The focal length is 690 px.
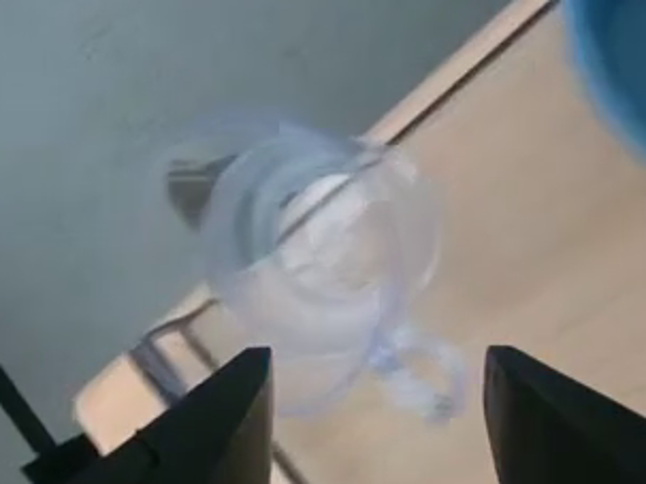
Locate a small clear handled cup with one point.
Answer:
(318, 267)

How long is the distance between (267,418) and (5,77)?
151.9cm

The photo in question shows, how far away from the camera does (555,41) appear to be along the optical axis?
0.202 m

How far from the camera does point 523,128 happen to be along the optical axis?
0.683ft

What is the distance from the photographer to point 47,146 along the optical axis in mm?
1408

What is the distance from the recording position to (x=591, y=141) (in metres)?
0.203

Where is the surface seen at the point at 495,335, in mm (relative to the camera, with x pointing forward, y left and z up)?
(218, -55, -30)

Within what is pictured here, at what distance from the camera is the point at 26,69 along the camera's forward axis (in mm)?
1403

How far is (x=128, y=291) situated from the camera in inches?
54.70

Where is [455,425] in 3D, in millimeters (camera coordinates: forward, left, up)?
(226, -43, -60)

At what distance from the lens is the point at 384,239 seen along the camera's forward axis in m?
0.225

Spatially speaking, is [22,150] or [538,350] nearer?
[538,350]

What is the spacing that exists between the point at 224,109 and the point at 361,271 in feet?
3.581

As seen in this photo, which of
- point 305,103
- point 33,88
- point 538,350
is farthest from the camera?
point 33,88

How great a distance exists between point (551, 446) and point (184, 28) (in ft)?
4.266

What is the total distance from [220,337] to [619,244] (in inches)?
5.41

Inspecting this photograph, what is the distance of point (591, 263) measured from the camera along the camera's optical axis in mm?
207
